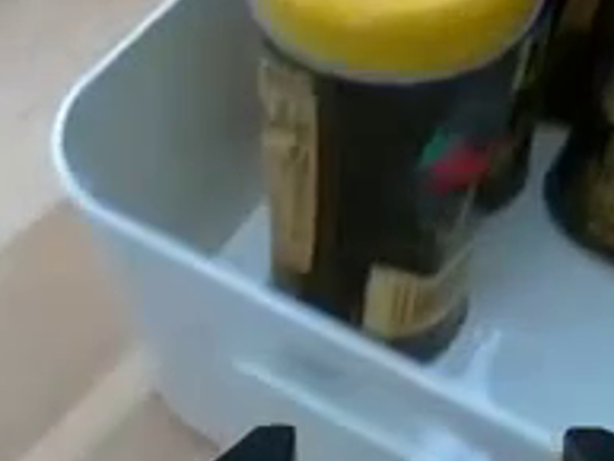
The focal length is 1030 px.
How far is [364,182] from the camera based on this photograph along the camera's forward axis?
19.3cm

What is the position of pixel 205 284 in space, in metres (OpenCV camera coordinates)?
(-0.017, 0.009, 0.170)

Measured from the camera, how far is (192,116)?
0.23 meters

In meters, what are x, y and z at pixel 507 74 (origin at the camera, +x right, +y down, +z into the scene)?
(0.034, -0.026, 0.179)

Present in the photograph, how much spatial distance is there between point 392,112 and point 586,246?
108 mm

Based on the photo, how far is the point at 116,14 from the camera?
0.33 meters

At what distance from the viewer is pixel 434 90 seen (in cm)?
17.2

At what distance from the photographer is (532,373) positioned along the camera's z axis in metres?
0.24

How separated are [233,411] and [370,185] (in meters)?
0.06

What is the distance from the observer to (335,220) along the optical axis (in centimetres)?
20.4

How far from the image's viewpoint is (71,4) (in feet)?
1.09

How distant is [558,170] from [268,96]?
0.11m

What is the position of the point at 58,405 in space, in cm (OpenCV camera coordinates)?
(-5.9, 4.2, 24.2)

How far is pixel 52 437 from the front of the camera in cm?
23.7

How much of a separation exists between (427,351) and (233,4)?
9.0cm

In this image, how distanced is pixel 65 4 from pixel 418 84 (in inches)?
7.60

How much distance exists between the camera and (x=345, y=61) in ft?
0.55
